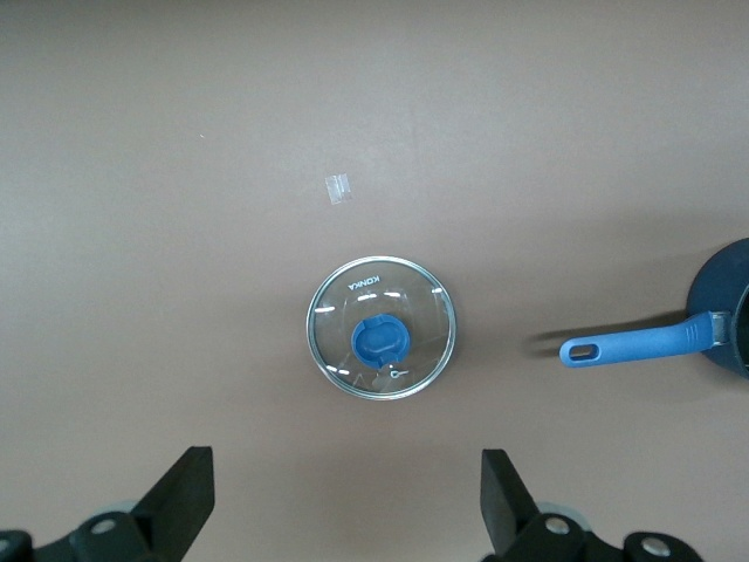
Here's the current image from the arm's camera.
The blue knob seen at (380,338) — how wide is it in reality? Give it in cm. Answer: 5.9cm
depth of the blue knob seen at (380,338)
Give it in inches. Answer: 18.8in
